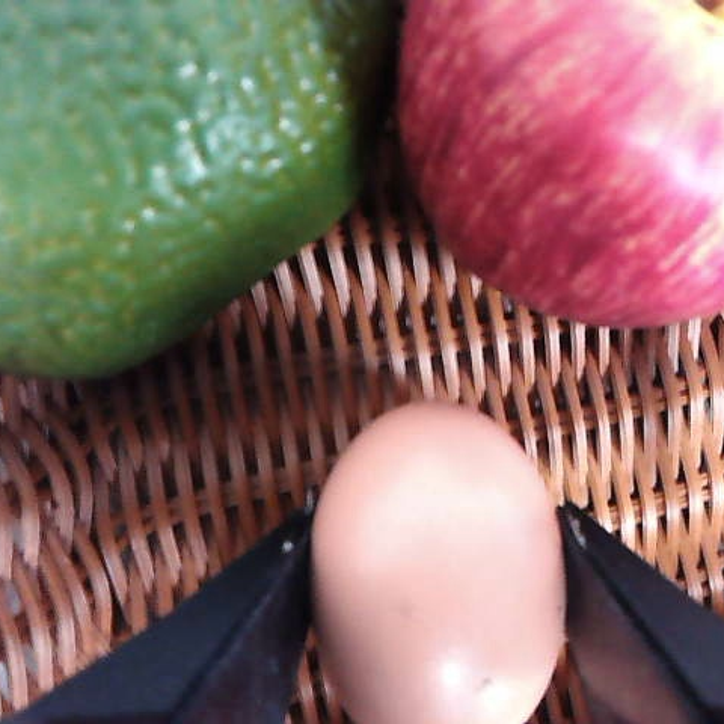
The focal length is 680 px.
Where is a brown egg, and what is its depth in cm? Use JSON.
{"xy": [439, 572], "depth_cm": 9.7}
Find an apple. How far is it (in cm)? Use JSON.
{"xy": [629, 162], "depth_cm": 6.9}
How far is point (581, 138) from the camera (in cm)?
7.0
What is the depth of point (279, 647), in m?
0.10
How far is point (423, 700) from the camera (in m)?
0.10
